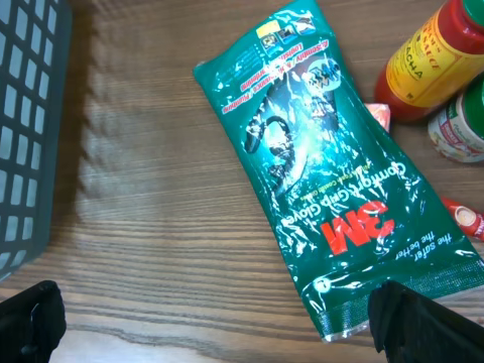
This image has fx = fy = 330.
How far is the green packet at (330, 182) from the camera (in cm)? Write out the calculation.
Real size ~ 12.5 cm
Opposite edges: (270, 222), (392, 142)
Size in pixels = sqrt((392 - 270)**2 + (222 - 142)**2) = 146 px
Depth = focal length * real size / size in pixels = 330 * 12.5 / 146 = 28.3 cm
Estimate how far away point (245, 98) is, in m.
0.322
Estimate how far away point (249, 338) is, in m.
0.312
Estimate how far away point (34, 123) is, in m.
0.309
